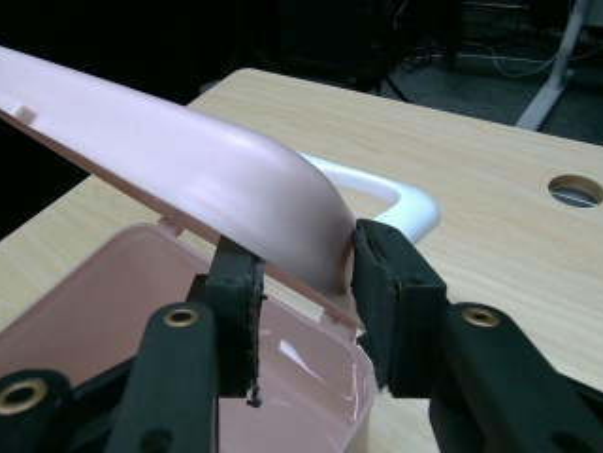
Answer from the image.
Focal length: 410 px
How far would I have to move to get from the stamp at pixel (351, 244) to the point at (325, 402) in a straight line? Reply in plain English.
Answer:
No stamp in view, so I can't say.
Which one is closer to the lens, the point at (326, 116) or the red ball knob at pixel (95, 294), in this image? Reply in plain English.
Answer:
There isn't a red ball knob in this view.
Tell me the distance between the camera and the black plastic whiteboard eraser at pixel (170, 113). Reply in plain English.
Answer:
I can't find the black plastic whiteboard eraser in this picture.
Does the point at (541, 87) lie farther from the camera than the point at (10, 352)?
Answer:
Yes
Of the point at (447, 233) and the point at (477, 100), which has the smaller depth? Reply in plain English.
Answer:
The nearer to the camera, of the point at (447, 233) and the point at (477, 100), is the point at (447, 233).
Depth ordering question: the point at (70, 291) in front of the lid at pixel (159, 142) relative to the camera?
Answer:
No
